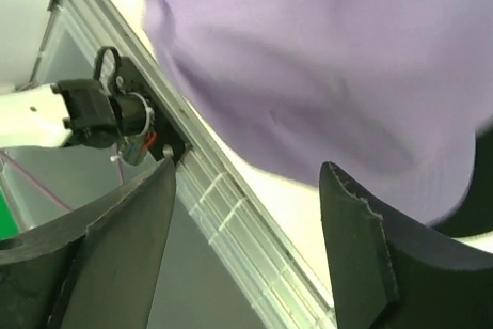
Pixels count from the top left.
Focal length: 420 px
Quick one: is the metal rail at pixel <210, 183> leftward of the tool tip?
(A) Yes
(B) No
(A) Yes
How far is the metal rail at pixel <210, 183> beyond where the jaws currently end, along the gripper axis?
(A) 22 cm
(B) 86 cm
(C) 44 cm
(A) 22 cm
